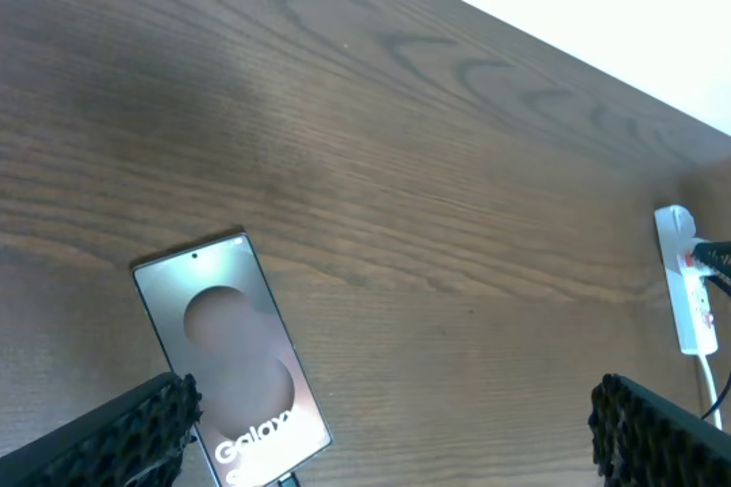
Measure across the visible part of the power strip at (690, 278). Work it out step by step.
True size ≈ 20.4 cm
Opposite edges: (676, 206), (705, 355)
Apparent size = √((705 - 676)² + (355 - 206)²) = 152 px
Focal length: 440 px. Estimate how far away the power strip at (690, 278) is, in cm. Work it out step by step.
Depth = focal length × true size / apparent size = 440 × 20.4 / 152 = 59.1 cm
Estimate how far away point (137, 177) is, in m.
0.29
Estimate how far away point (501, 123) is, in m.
0.50
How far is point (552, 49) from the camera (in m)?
0.60
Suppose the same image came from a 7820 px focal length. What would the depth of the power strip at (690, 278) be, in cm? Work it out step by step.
Depth = focal length × true size / apparent size = 7820 × 20.4 / 152 = 1049.5 cm
